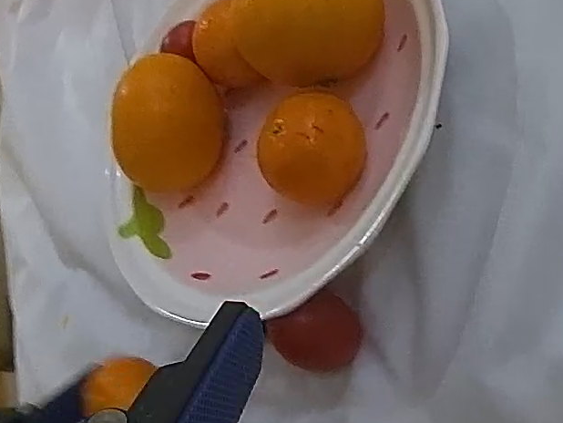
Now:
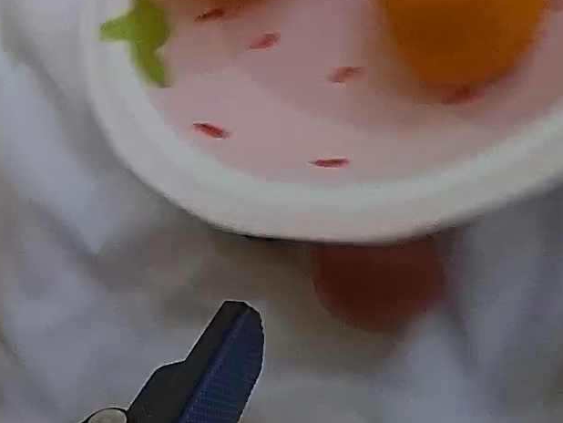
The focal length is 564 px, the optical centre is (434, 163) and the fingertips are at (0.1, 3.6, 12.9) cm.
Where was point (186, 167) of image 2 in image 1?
[192, 303]
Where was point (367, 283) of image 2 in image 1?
[313, 340]
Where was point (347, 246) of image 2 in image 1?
[281, 317]
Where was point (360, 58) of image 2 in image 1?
[276, 203]
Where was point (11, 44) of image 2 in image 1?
[66, 256]
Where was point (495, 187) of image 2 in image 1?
[345, 254]
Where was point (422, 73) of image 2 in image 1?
[305, 203]
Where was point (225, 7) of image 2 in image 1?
[193, 194]
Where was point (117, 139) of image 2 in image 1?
[145, 297]
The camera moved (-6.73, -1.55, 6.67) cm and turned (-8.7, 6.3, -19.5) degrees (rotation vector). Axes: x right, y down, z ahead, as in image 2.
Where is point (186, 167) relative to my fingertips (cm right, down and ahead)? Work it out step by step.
Same point in image 1: (192, 303)
Lens distortion: too large to triangulate
Depth by eye: about 13.5 cm
Right of the camera: about -6.4 cm
Down from the camera: about 0.1 cm
Offset = (right, down, depth) - fingertips = (-6.4, 0.1, 13.5) - (0.1, 3.6, 12.9) = (-6.5, -3.5, 0.6) cm
Between the fingers? no
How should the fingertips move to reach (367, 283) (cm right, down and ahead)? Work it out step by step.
Same point in image 1: (313, 340)
Lens distortion: too large to triangulate
Depth by eye: about 12.8 cm
Right of the camera = (x - centre x) * depth / focal length = (367 - 434) * 12.8 / 564 = -1.5 cm
Down from the camera = (y - centre y) * depth / focal length = (283 - 163) * 12.8 / 564 = 2.7 cm
Offset = (right, down, depth) - fingertips = (-1.5, 2.7, 12.8) - (0.1, 3.6, 12.9) = (-1.6, -0.9, -0.1) cm
Between the fingers? yes
